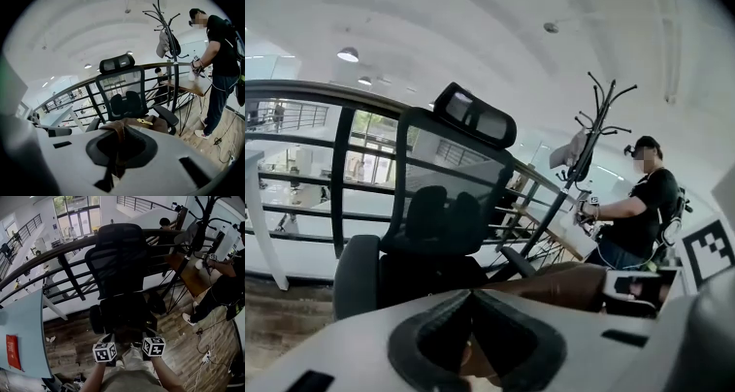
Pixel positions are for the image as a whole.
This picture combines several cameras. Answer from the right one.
closest to lens, point (500,131) or point (558,132): Point (500,131)
depth reading for point (430,142): 475 millimeters
camera proximity point (442,169) vs point (531,258): Point (442,169)
point (375,327) range from camera: 37 millimeters
distance camera to point (455,110): 486 millimeters
